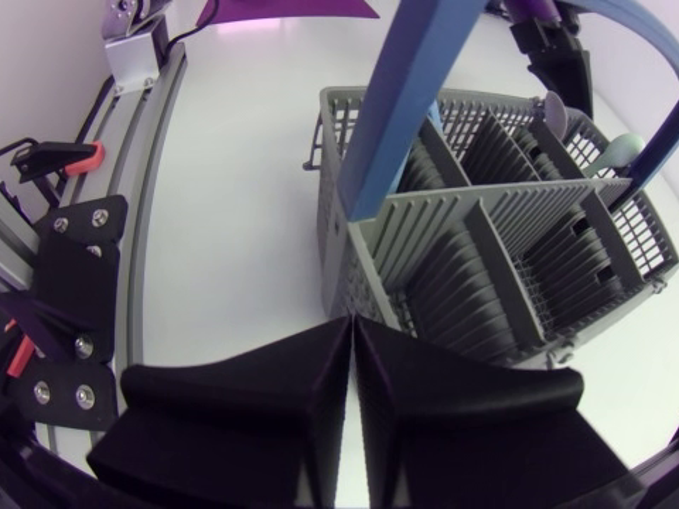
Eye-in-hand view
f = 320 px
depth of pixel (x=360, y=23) 47.1 centimeters.
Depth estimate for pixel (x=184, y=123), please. 29.5 centimeters.
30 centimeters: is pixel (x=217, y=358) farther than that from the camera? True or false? False.
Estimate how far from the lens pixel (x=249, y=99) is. 32.2 centimeters.
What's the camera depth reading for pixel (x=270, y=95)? 32.9 centimeters.
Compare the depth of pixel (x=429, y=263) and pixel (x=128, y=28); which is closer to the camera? Pixel (x=429, y=263).
